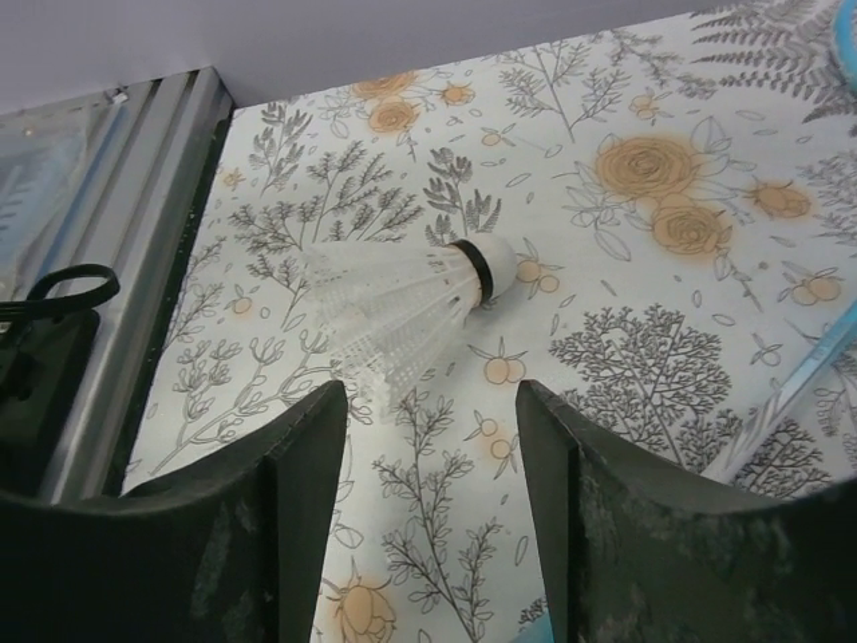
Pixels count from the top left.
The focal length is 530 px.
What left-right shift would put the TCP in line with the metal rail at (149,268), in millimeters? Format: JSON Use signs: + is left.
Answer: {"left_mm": 147}
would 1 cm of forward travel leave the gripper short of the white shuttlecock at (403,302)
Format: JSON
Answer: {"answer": true}
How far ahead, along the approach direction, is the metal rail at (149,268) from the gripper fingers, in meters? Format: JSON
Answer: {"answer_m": 0.119}
